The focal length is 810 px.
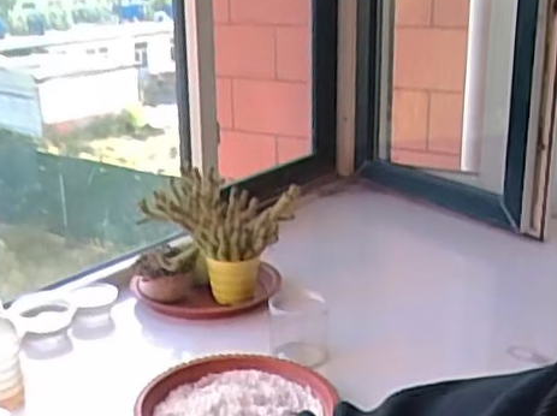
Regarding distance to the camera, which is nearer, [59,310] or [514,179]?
[59,310]

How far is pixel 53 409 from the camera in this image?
3.825 feet

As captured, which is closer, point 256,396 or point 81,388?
point 256,396

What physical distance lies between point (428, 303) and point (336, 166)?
0.677 m

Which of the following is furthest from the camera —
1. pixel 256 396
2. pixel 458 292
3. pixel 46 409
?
pixel 458 292

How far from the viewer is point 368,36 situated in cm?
204.5

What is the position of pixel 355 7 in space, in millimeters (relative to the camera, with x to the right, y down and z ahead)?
(176, -461, 1898)

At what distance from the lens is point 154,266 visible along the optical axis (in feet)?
4.290

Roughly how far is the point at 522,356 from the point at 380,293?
30.3 cm

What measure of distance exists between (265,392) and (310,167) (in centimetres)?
105.2

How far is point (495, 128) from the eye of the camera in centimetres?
236.4

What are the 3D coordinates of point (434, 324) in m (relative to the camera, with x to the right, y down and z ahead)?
(0.264, 0.197, 1.397)

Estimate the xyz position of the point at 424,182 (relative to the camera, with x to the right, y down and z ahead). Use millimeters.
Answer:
(316, -56, 1801)

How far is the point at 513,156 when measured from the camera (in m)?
1.515

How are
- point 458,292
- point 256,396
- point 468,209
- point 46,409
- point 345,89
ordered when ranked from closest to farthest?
point 256,396
point 46,409
point 458,292
point 468,209
point 345,89

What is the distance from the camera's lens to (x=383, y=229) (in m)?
1.603

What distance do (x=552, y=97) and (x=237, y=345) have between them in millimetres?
752

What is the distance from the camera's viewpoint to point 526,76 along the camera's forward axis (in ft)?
4.774

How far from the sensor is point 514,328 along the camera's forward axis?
55.13 inches

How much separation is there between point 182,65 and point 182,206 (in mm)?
647

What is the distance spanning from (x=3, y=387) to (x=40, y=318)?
0.674 ft

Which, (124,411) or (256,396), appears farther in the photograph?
(124,411)

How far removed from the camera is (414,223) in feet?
5.392
